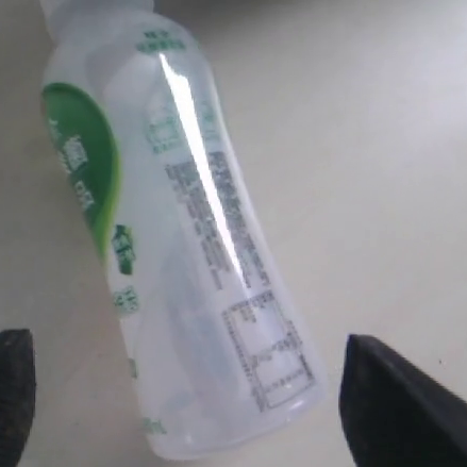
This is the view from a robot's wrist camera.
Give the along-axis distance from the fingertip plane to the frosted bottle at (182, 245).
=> 5 centimetres.
